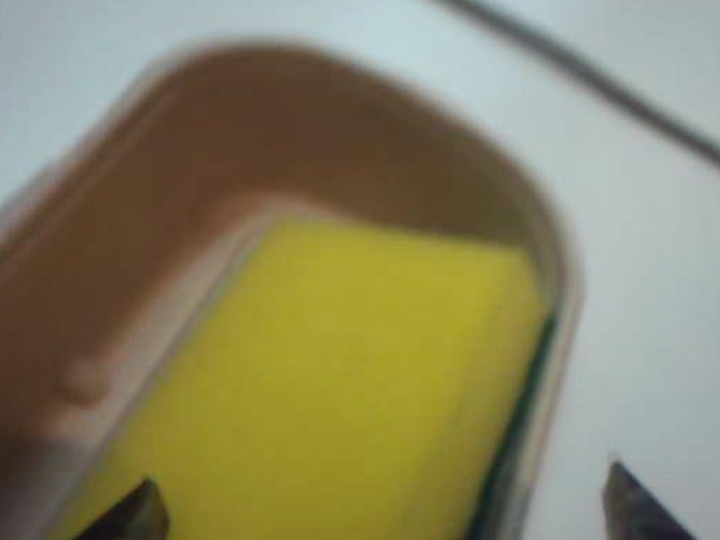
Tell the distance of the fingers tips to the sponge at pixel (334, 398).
About 26 mm.

